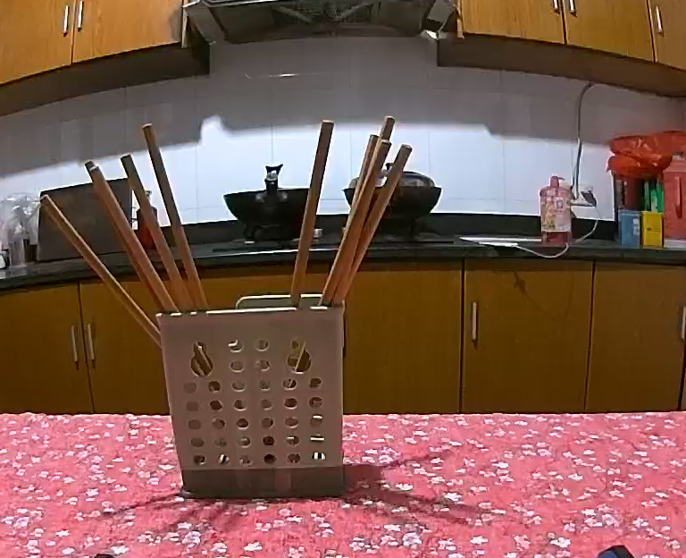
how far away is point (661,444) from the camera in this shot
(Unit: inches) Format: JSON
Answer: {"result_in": 18.1}
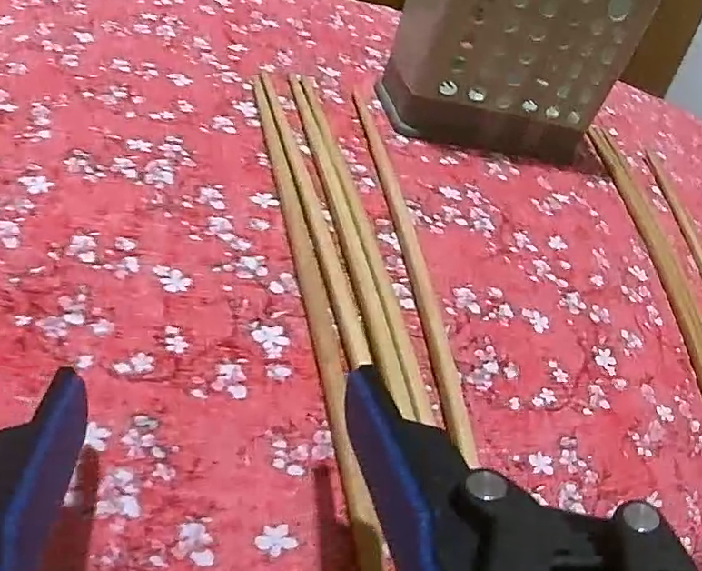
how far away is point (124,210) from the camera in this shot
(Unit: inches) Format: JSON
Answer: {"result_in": 7.6}
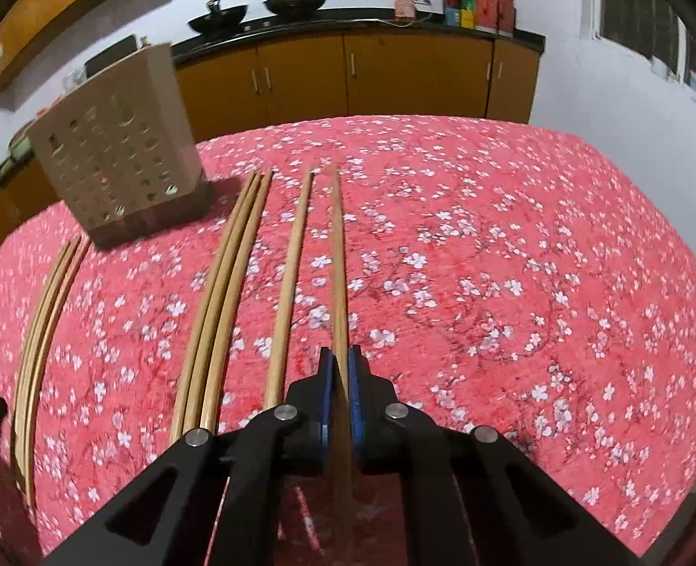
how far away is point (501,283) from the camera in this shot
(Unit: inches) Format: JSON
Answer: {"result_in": 6.0}
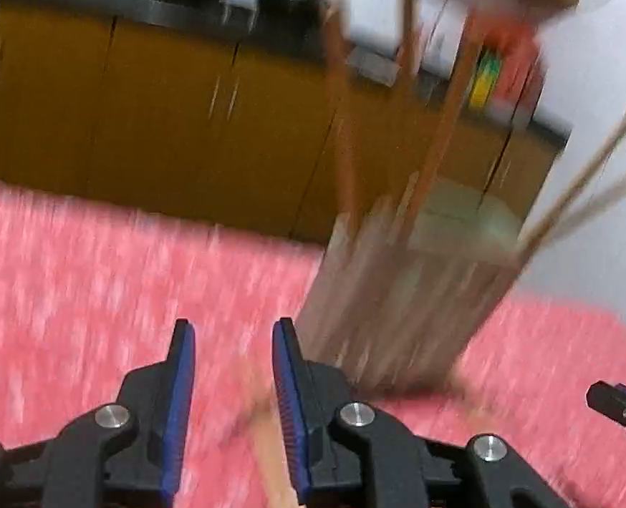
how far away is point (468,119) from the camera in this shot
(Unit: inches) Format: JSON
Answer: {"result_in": 62.0}
